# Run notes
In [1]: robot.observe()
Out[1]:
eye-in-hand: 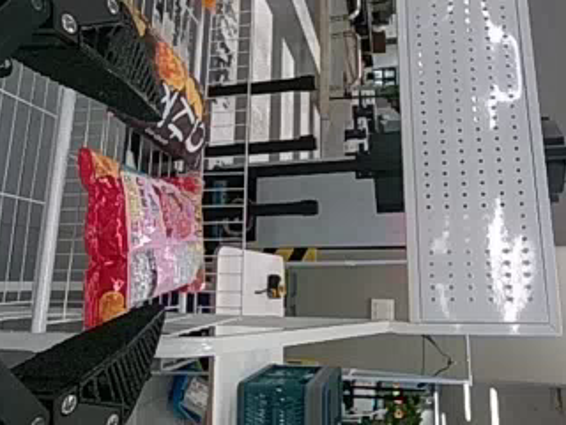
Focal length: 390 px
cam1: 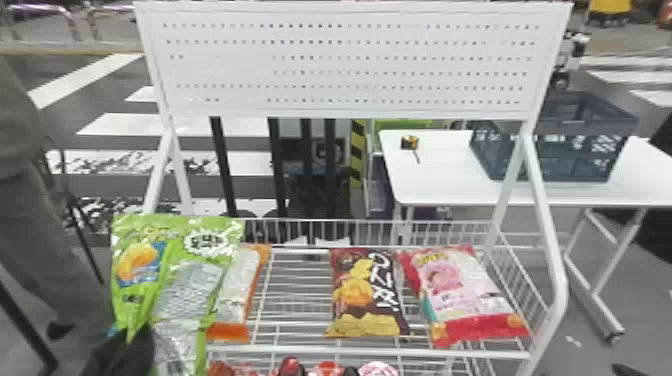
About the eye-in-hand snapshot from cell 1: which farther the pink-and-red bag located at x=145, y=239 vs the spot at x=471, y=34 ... The spot at x=471, y=34.
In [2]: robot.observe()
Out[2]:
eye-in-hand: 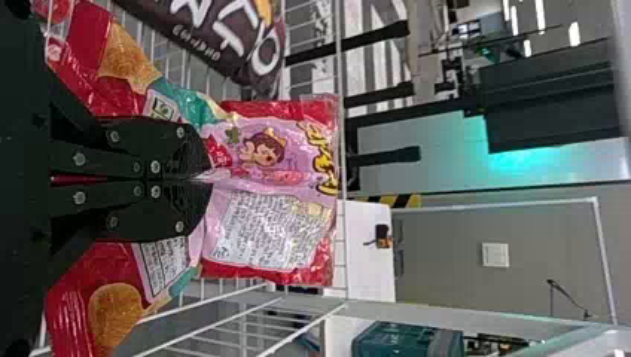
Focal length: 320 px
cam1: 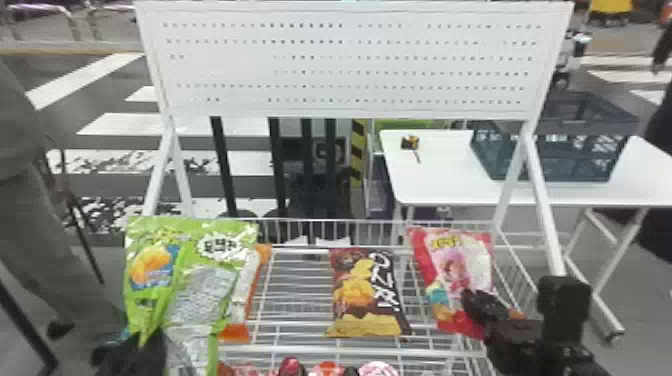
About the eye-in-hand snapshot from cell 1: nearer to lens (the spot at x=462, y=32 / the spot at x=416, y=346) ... The spot at x=462, y=32.
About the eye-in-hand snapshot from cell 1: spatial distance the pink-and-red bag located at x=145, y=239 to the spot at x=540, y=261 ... 489 mm.
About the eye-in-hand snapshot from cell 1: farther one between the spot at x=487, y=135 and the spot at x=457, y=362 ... The spot at x=457, y=362.
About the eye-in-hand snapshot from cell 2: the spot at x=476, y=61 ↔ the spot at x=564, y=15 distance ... 2401 mm.
